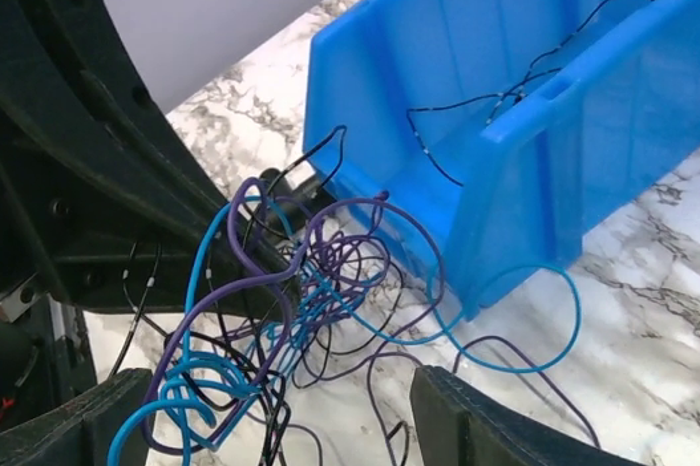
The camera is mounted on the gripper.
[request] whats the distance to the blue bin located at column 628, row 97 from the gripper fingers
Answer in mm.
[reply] Around 193mm
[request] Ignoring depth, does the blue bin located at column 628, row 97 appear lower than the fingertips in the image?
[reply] No
